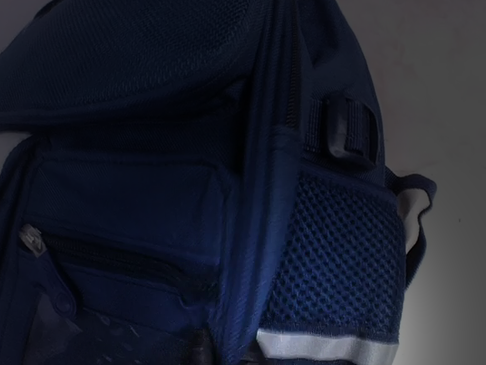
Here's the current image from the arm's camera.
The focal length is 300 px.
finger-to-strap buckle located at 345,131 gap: 92 mm
